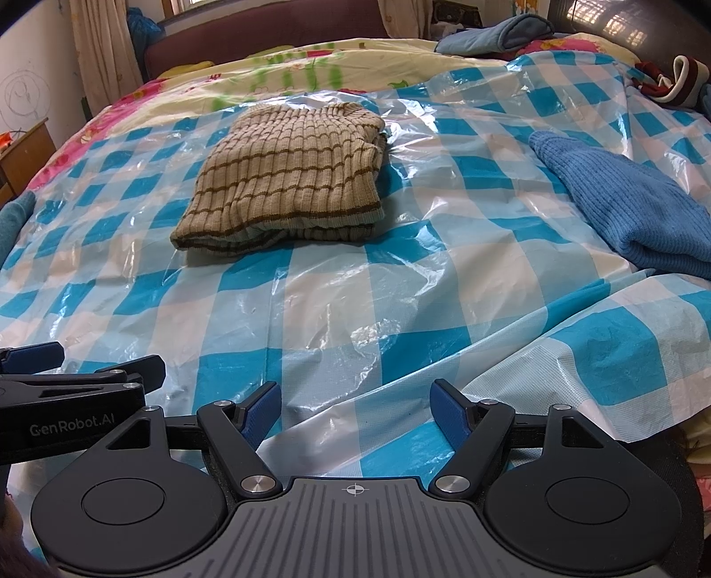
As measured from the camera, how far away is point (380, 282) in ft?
0.69

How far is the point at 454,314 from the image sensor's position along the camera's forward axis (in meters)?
0.20

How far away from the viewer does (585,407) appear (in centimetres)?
10.8

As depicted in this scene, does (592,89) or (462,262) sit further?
(592,89)

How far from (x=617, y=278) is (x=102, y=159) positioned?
760 mm

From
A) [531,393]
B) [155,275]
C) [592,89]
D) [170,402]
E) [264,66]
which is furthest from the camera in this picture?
[264,66]

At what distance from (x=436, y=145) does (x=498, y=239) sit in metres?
0.19

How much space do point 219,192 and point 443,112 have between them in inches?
13.56

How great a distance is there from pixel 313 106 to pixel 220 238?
1.148 feet

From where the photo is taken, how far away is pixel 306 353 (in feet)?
0.62

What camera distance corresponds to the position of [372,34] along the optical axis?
1557 mm

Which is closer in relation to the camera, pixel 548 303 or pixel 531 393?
pixel 531 393

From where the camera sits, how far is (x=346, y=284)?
0.21 meters

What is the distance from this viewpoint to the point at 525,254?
0.689 ft

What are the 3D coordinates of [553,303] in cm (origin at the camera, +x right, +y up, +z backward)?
(11.9, 0.1, -17.6)

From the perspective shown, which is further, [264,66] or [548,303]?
[264,66]

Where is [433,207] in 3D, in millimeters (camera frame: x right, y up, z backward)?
(69, 86, -280)

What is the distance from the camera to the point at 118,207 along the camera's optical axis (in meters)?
0.35

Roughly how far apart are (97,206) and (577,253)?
22.45 inches

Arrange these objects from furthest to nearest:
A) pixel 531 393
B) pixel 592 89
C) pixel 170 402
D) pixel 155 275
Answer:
pixel 592 89 → pixel 155 275 → pixel 170 402 → pixel 531 393

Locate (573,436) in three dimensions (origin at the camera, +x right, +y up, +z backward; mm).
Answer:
(60, -36, -72)

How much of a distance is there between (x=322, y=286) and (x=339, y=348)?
49 mm

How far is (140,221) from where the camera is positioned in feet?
1.03
